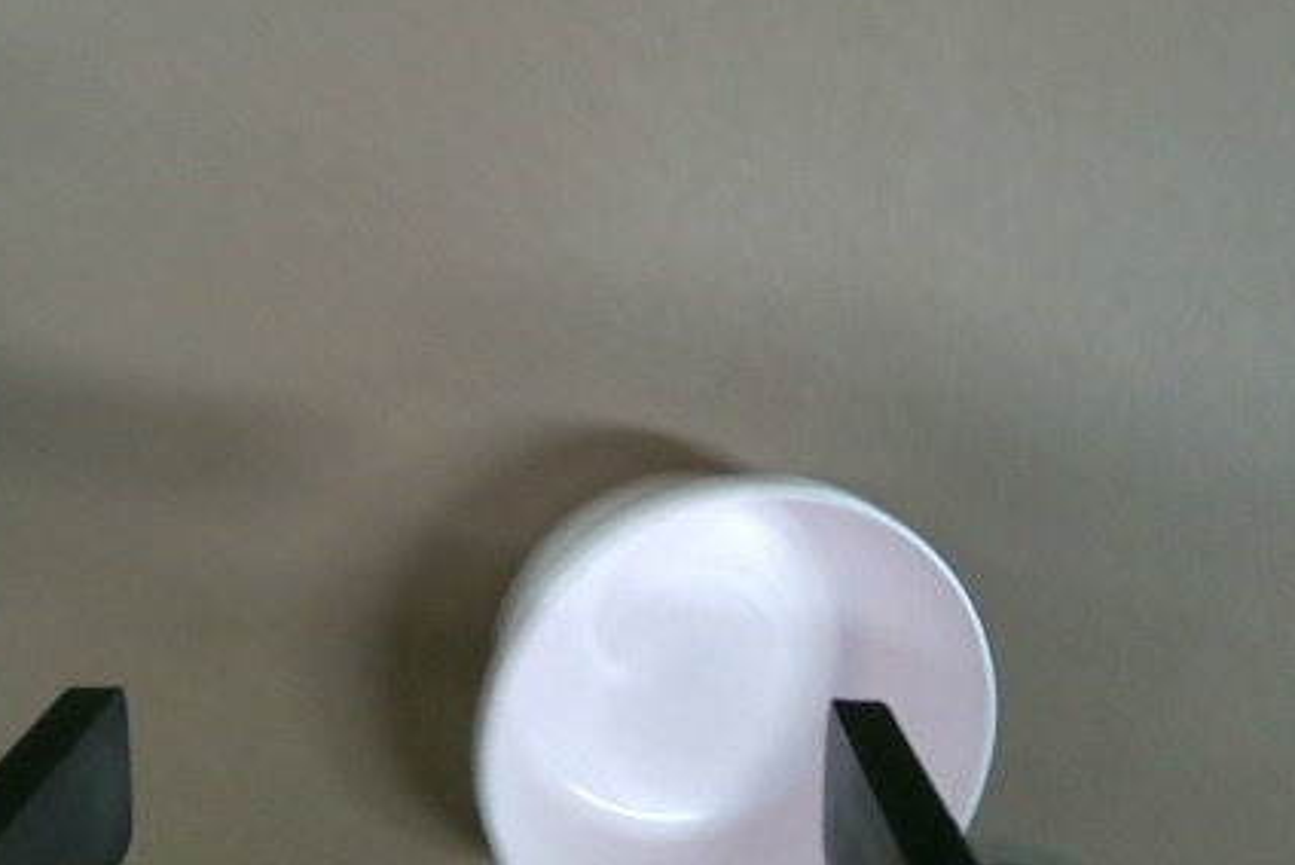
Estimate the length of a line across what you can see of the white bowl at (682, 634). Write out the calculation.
Actual size ~ 12.3 cm
Edge pixels: (477, 735), (994, 735)
Size in pixels = 994 - 477 = 517 px
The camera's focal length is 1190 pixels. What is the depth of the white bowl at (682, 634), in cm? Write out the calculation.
Depth = focal length * actual size / size in pixels = 1190 * 12.3 / 517 = 28.3 cm
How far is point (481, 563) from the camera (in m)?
0.287
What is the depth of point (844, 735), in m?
0.140
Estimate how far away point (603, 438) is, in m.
0.289
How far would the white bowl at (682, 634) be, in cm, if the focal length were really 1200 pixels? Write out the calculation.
Depth = focal length * actual size / size in pixels = 1200 * 12.3 / 517 = 28.5 cm
